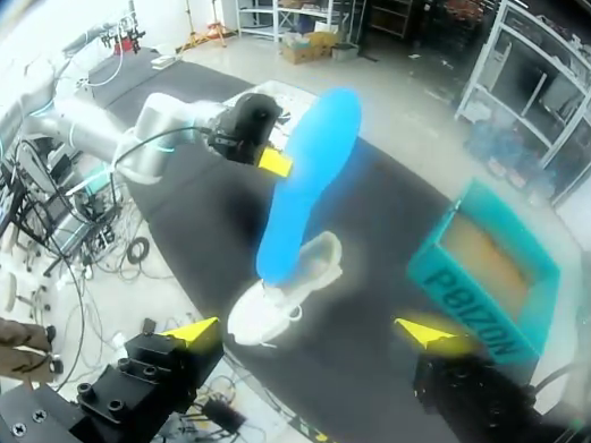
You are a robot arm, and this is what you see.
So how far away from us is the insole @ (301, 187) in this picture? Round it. 11 inches
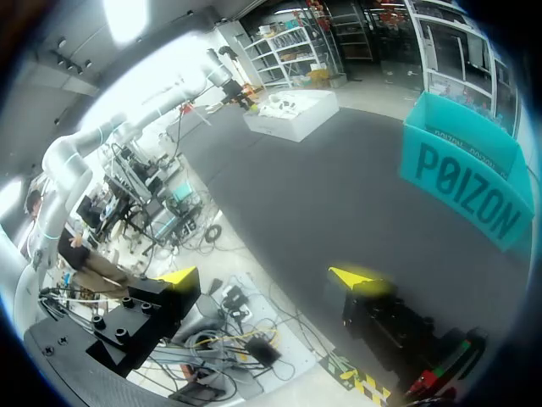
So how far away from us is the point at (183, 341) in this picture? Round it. 32 inches
